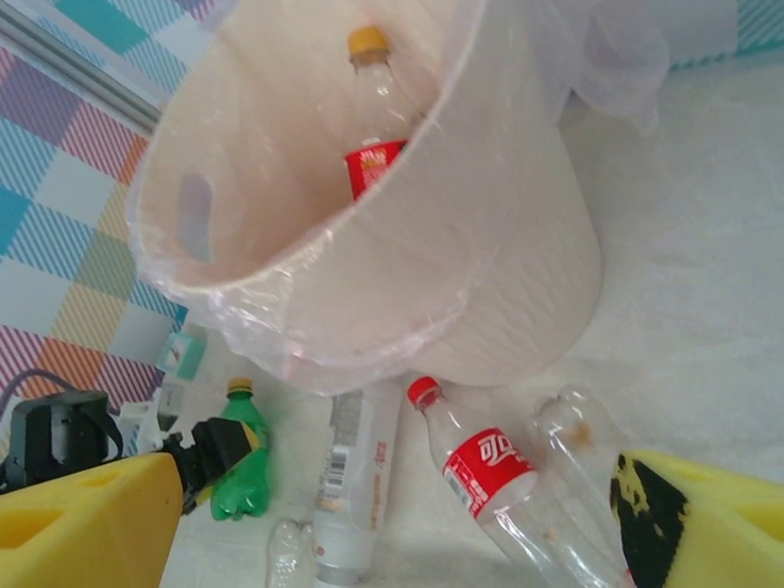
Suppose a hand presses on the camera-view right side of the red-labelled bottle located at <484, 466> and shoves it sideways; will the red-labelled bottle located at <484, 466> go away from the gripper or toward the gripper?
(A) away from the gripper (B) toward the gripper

B

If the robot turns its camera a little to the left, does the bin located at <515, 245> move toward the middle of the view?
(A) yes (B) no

B

